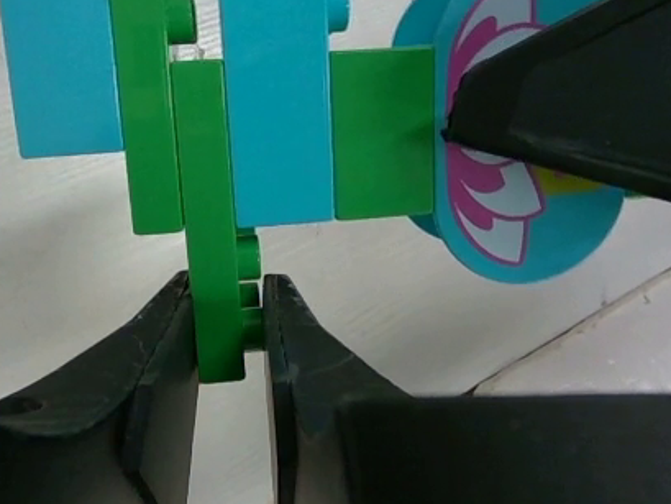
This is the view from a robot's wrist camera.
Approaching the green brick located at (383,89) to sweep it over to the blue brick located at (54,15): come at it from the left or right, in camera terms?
Right.
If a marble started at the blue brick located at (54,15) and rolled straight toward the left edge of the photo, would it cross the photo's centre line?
No.
